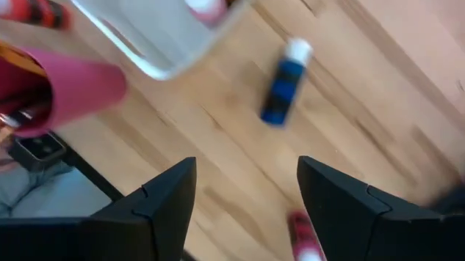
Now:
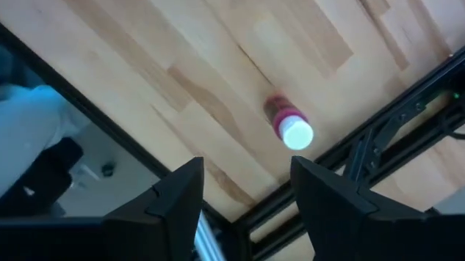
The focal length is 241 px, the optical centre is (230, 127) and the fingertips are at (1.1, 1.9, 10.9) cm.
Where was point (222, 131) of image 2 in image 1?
[249, 237]
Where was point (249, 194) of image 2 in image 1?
out of view
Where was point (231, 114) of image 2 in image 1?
[256, 223]
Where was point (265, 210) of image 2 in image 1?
out of view
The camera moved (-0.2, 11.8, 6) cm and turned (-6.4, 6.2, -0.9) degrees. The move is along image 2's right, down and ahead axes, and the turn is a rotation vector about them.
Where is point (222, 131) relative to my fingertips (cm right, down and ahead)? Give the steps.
Same point in image 1: (249, 237)
Lens distortion: small
Without the rotation = (249, 237) rotated by (6.4, -6.2, 0.9) degrees = (221, 206)
Shift in y = 206 - 131 = 75 px
Pixels from centre = 206 - 127 = 79 px
Depth = (focal length * move down - pixels from centre * move ahead) / shift = (241 * 11.8 - 79 * 6) / 75 = (2843.8 - 474) / 75 = 2369.8 / 75 = 31.6 cm
Right of the camera = (x - centre x) * depth / focal length = (222 - 230) * 31.6 / 241 = -1.0 cm
Down from the camera = (y - centre y) * depth / focal length = (131 - 127) * 31.6 / 241 = 0.5 cm
Offset = (right, down, depth) - fingertips = (-1.0, 0.5, 31.6) - (1.1, 1.9, 10.9) = (-2.1, -1.4, 20.7) cm
Between the fingers? no
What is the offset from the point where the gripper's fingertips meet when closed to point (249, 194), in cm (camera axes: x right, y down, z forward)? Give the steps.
Same point in image 1: out of view, so can't triangulate
Estimated depth: about 34.6 cm
Right of the camera = (x - centre x) * depth / focal length = (249 - 230) * 34.6 / 241 = 2.7 cm
Down from the camera = (y - centre y) * depth / focal length = (194 - 127) * 34.6 / 241 = 9.6 cm
Offset = (right, down, depth) - fingertips = (2.7, 9.6, 34.6) - (1.1, 1.9, 10.9) = (1.6, 7.7, 23.7) cm
Between the fingers? no
